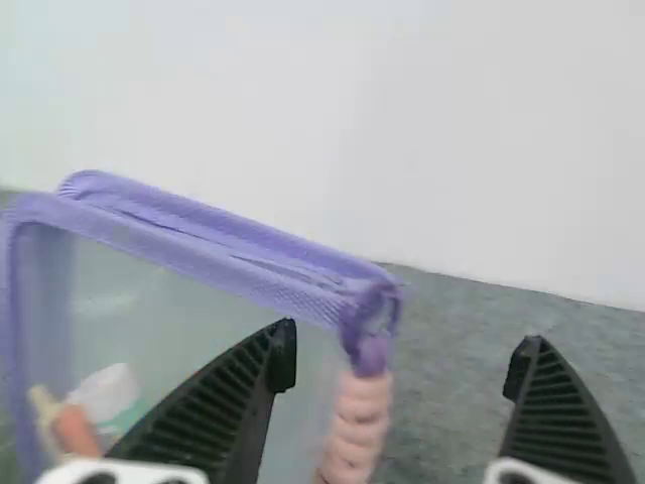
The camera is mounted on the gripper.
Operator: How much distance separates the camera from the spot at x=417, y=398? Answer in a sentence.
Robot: The camera's distance to the spot at x=417, y=398 comes out to 0.370 m.
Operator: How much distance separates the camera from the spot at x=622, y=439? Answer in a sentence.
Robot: The camera's distance to the spot at x=622, y=439 comes out to 0.377 m.
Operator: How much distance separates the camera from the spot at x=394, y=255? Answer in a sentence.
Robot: The camera's distance to the spot at x=394, y=255 comes out to 0.540 m.
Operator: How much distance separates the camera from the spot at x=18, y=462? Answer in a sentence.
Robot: The camera's distance to the spot at x=18, y=462 comes out to 0.268 m.
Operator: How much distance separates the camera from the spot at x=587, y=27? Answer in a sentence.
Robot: The camera's distance to the spot at x=587, y=27 comes out to 0.400 m.
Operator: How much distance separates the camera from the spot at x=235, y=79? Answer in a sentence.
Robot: The camera's distance to the spot at x=235, y=79 comes out to 0.460 m.
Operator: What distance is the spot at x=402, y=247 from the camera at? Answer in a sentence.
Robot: The spot at x=402, y=247 has a depth from the camera of 0.535 m.
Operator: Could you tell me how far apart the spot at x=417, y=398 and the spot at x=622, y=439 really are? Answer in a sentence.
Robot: In the real scene, the spot at x=417, y=398 and the spot at x=622, y=439 are separated by 0.176 m, point to point.
